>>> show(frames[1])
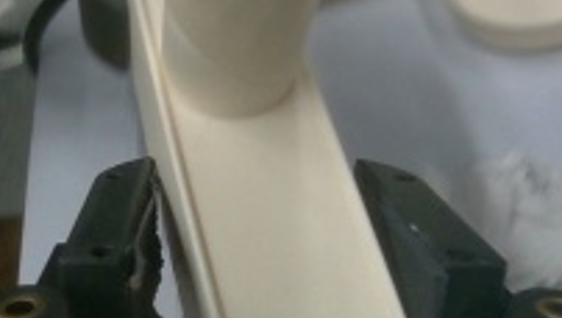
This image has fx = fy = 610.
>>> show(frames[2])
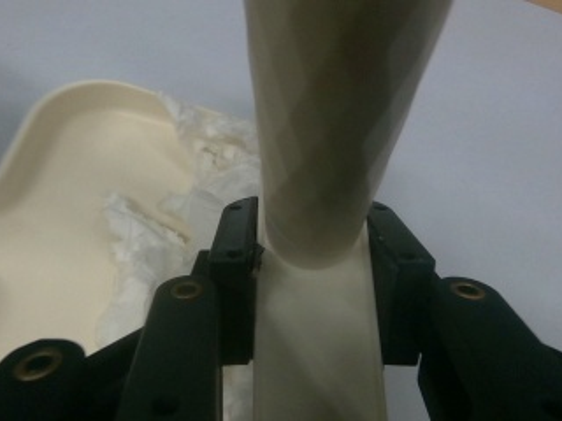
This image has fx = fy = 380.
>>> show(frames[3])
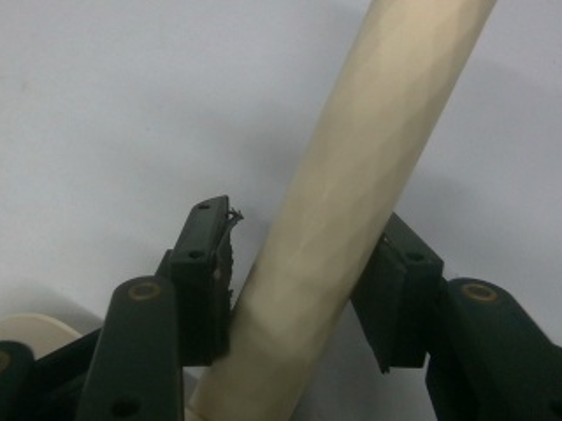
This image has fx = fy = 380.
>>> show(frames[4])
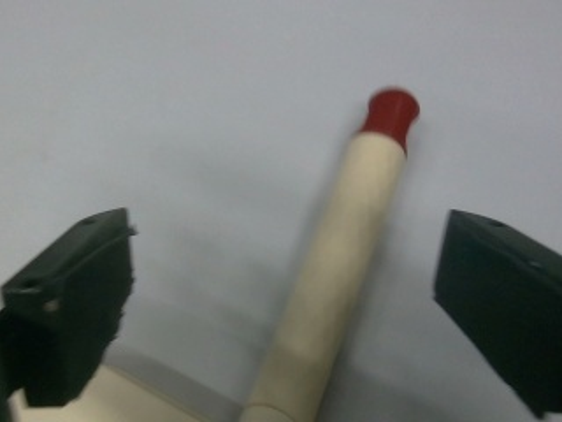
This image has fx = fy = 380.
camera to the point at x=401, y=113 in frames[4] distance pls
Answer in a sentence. That's 0.161 meters.
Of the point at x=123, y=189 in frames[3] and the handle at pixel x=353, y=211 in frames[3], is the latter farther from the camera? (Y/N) N
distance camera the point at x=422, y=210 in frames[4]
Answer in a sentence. I'd say 0.163 meters.
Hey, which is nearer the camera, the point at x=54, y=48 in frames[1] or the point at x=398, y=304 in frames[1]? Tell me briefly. the point at x=398, y=304 in frames[1]
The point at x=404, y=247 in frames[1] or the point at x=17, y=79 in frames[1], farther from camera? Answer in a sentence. The point at x=17, y=79 in frames[1] is further.
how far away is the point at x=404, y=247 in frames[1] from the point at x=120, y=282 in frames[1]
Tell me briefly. About 0.039 meters, straight-line.
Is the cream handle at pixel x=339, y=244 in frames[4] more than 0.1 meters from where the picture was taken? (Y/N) Y
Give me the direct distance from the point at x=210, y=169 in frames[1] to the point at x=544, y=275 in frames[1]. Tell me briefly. Roughly 0.175 meters in a straight line.
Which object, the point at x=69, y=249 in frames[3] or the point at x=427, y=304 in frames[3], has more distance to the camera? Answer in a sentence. That's the point at x=69, y=249 in frames[3].
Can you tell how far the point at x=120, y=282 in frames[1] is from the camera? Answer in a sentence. Its depth is about 0.071 meters.
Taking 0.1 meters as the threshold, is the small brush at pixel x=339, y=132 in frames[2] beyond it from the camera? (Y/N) N
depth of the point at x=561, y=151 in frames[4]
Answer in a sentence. The depth is 0.180 meters.
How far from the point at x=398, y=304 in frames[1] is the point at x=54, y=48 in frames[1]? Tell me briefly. roughly 0.335 meters
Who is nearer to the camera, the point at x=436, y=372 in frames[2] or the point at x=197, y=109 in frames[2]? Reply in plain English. The point at x=436, y=372 in frames[2], by the look of it.
